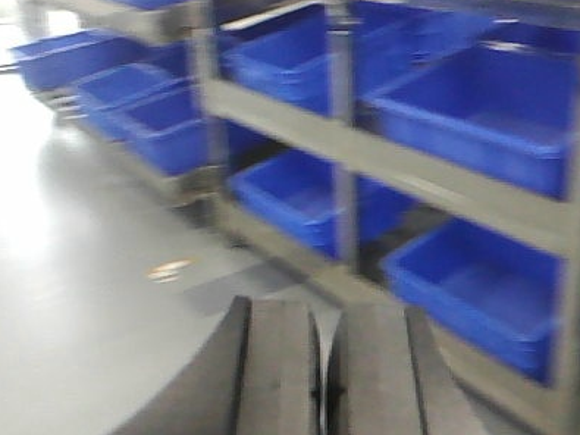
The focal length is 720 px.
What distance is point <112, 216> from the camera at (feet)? 8.5
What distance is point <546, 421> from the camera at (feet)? 4.7
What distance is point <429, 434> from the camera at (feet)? 0.3
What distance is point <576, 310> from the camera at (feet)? 4.1
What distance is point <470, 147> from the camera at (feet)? 4.4
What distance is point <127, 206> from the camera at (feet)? 8.8
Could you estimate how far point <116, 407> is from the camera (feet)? 5.5
